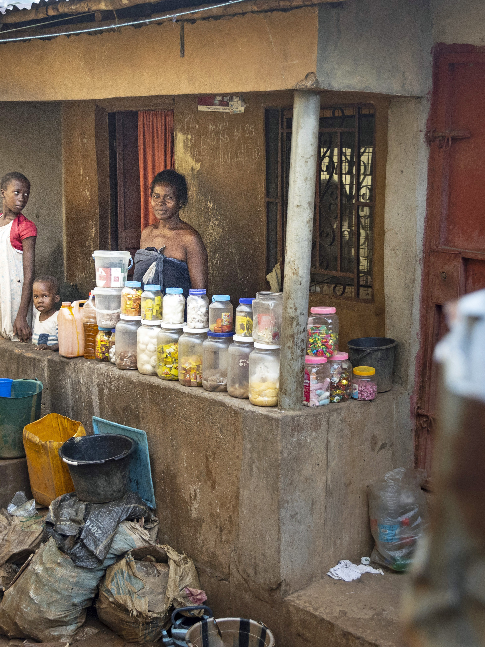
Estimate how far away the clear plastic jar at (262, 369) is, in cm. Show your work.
Edge pixels: (264, 344), (263, 406)
Actual span: about 34.7 cm
Span in the image = sqrt((264 - 263)^2 + (406 - 344)^2) = 62 px
Focal length: about 800 px
Distance = focal length * actual span / span in the image = 800 * 34.7 / 62 = 447.7 cm
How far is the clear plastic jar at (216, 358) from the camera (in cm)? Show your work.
Edge pixels: (217, 336), (212, 391)
Actual span: about 33.1 cm
Span in the image = sqrt((217 - 212)^2 + (391 - 336)^2) = 55 px
Distance = focal length * actual span / span in the image = 800 * 33.1 / 55 = 481.5 cm
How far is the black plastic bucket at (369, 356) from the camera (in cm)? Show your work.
Edge pixels: (378, 337), (378, 392)
Actual span: about 32.9 cm
Span in the image = 392 - 337 = 55 px
Distance = focal length * actual span / span in the image = 800 * 32.9 / 55 = 478.5 cm
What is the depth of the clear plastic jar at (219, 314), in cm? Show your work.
Edge pixels: (220, 294), (221, 333)
Actual span: about 23.0 cm
Span in the image = sqrt((221 - 220)^2 + (333 - 294)^2) = 39 px
Distance = focal length * actual span / span in the image = 800 * 23.0 / 39 = 471.8 cm
